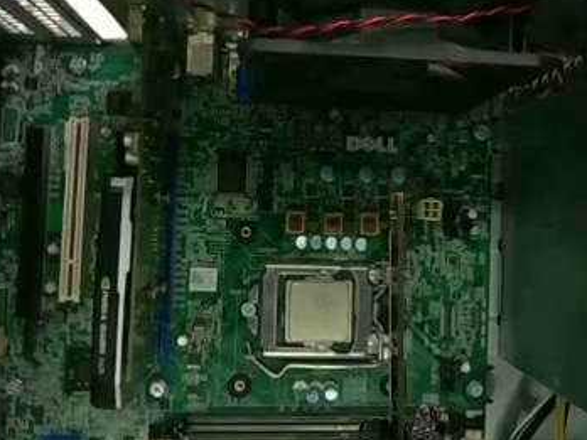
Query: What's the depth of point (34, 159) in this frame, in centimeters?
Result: 32.6 cm
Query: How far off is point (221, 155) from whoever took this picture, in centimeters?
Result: 33.3 cm
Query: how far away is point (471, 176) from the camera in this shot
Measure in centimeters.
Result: 33.9 cm
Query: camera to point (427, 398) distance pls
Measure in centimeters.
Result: 33.7 cm
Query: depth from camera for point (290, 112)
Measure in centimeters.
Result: 33.5 cm
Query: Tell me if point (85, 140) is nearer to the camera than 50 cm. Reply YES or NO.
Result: YES
